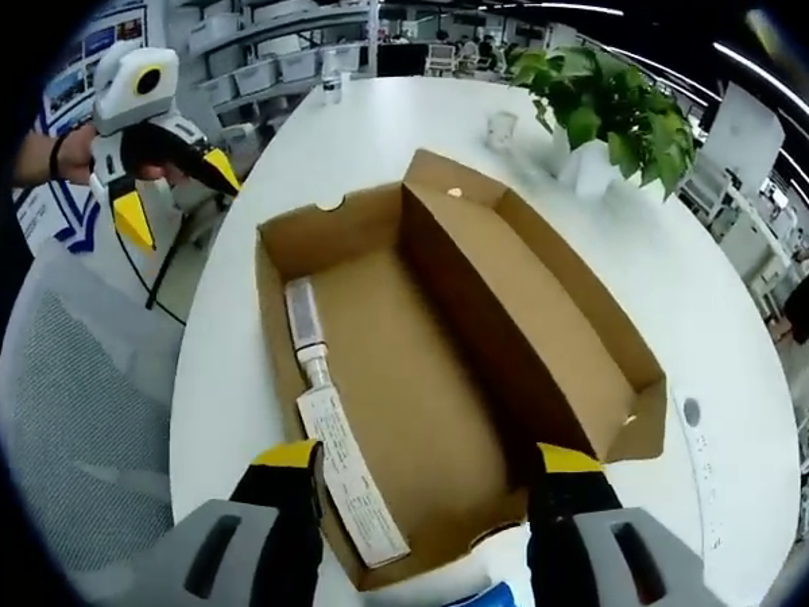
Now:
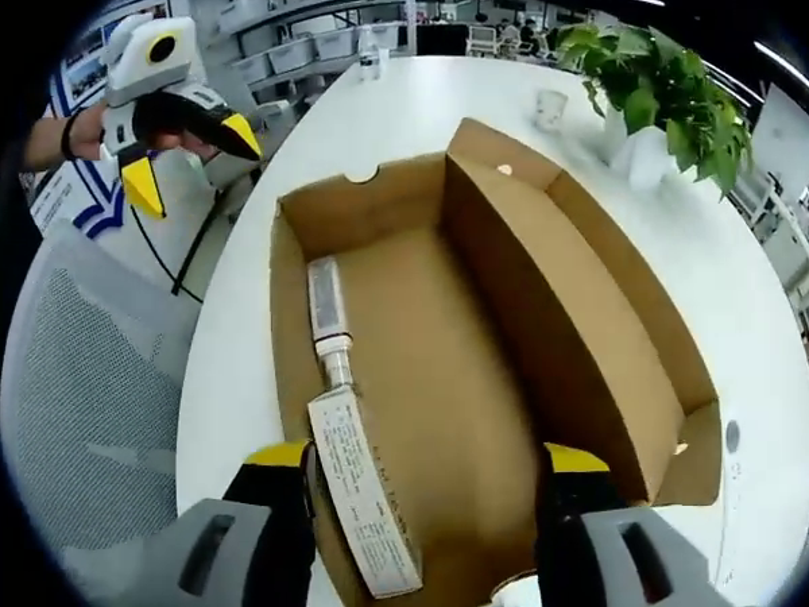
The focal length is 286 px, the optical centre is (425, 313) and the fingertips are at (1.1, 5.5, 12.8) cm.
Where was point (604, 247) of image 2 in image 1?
[548, 255]
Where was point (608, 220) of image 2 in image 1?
[551, 231]
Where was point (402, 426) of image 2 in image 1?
[377, 419]
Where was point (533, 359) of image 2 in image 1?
[487, 356]
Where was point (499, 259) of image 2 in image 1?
[452, 273]
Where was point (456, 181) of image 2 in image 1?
[412, 207]
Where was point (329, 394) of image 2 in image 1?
[314, 390]
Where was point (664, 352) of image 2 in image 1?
[607, 340]
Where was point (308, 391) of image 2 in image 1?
[295, 391]
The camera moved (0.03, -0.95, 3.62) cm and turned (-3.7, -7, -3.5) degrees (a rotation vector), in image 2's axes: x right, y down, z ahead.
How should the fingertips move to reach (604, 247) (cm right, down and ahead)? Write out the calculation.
Same point in image 1: (548, 255)
Lens distortion: too large to triangulate
Depth by eye ≈ 24.8 cm
Right of the camera ≈ 18.5 cm
Down from the camera ≈ -6.8 cm
From the fingertips = (right, down, depth) − fingertips = (18.5, -6.8, 24.8) − (1.1, 5.5, 12.8) = (17.4, -12.3, 12.0) cm
Between the fingers? no
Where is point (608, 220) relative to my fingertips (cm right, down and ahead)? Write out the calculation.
Same point in image 1: (551, 231)
Lens distortion: too large to triangulate
Depth by eye ≈ 24.0 cm
Right of the camera ≈ 18.9 cm
Down from the camera ≈ -9.6 cm
From the fingertips = (right, down, depth) − fingertips = (18.9, -9.6, 24.0) − (1.1, 5.5, 12.8) = (17.8, -15.1, 11.2) cm
Between the fingers? no
